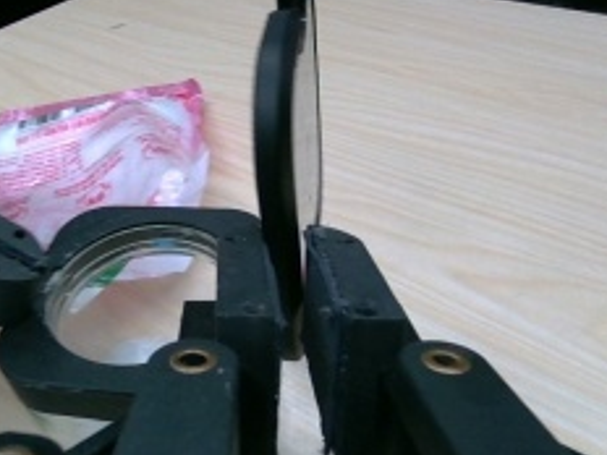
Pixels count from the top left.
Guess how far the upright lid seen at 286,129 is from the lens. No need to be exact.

9cm

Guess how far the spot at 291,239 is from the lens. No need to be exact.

10cm

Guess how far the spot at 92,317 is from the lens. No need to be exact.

26cm

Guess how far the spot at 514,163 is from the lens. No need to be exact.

35cm

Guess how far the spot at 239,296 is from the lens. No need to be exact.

8cm

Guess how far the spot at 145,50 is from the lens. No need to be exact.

49cm

